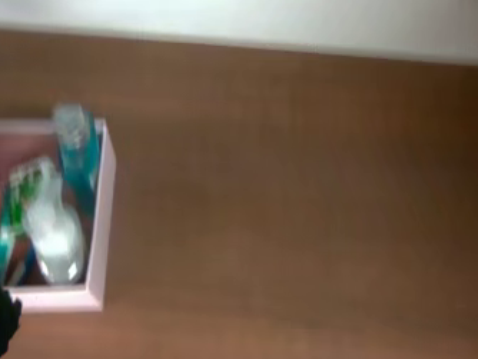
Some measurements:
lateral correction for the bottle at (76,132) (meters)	left: 0.146
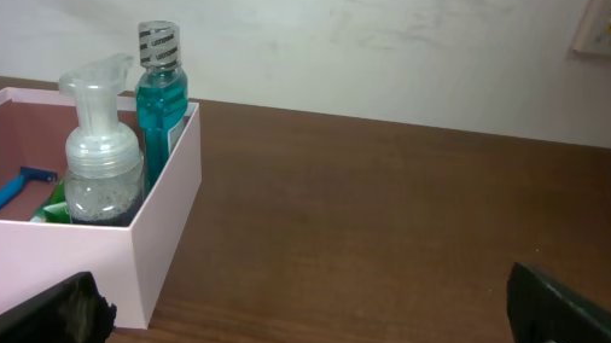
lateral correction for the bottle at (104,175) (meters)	left: 0.110
